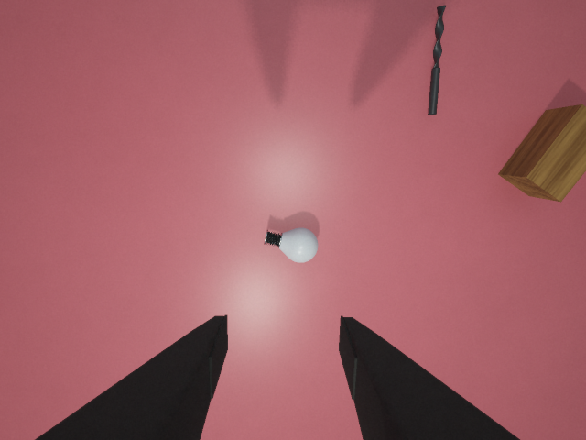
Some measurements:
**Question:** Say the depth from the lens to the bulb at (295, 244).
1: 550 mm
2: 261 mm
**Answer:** 2

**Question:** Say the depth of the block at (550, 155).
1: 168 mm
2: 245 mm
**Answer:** 2

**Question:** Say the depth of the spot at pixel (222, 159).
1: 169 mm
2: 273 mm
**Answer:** 2

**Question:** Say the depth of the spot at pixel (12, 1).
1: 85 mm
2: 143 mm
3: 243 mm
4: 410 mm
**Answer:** 3

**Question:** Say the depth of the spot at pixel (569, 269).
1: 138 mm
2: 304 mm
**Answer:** 2

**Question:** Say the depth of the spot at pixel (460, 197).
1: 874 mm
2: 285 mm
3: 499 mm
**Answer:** 2

